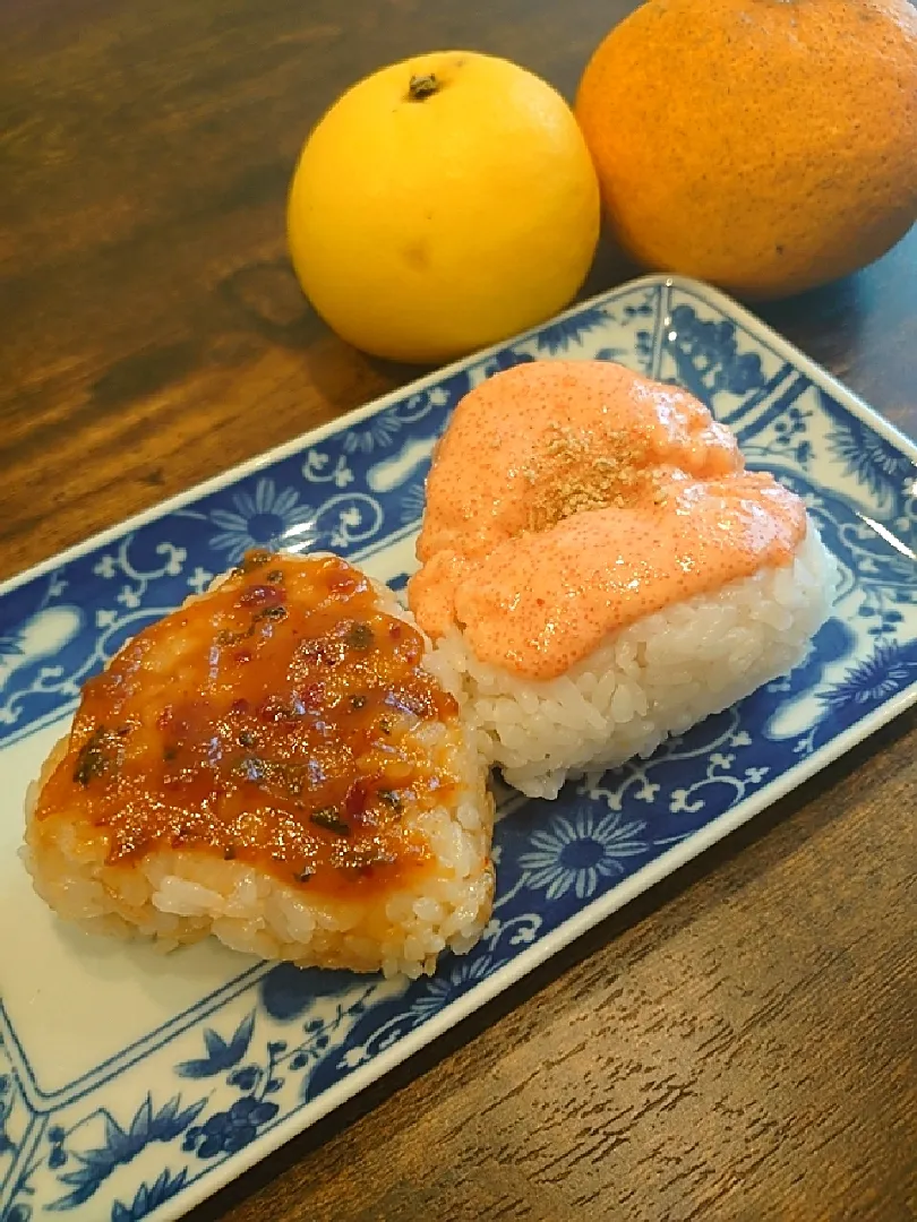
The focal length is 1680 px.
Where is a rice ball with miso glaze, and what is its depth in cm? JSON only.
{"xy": [273, 780], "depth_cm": 28.1}
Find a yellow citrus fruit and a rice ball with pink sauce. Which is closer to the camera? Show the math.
Yellow citrus fruit: at (442, 208), depth ≈ 34.1 cm
Rice ball with pink sauce: at (607, 569), depth ≈ 29.4 cm
Comparison: 29.4 < 34.1
Answer: rice ball with pink sauce
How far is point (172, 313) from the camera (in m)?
0.411
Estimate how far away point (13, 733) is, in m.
0.319
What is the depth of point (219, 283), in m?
0.418
